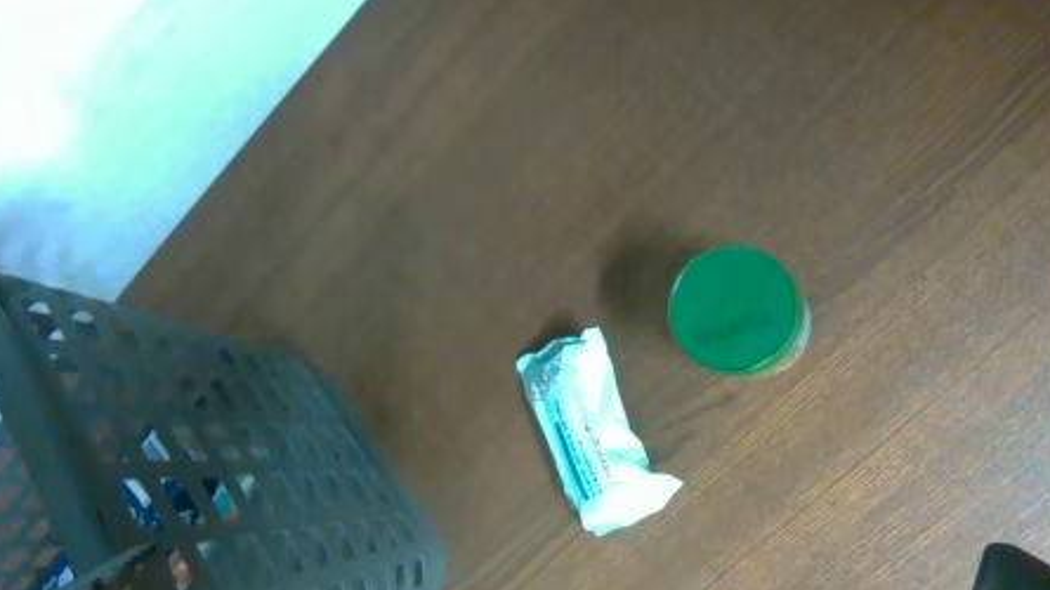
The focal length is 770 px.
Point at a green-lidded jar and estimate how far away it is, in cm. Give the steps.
Pixel: (737, 310)
Edge pixels: (668, 310), (808, 310)
Apparent size = 808 - 668 = 140 px
Actual size ~ 7.0 cm
Depth = focal length * actual size / apparent size = 770 * 7.0 / 140 = 38.5 cm
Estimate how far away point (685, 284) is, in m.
0.402
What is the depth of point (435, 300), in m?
0.550
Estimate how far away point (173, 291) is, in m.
0.641
